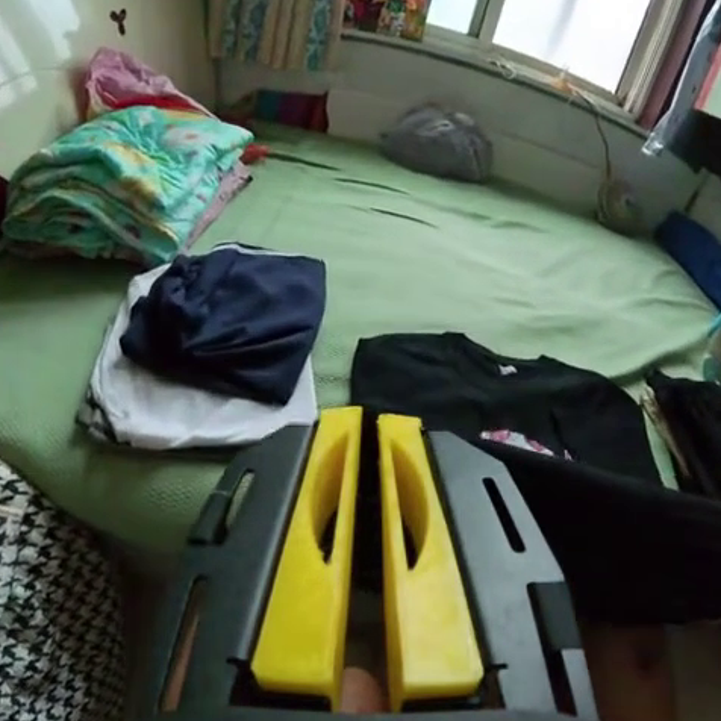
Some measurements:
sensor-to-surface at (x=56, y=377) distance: 22.3 in
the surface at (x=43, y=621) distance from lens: 16.1 in
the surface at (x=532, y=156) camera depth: 70.4 in
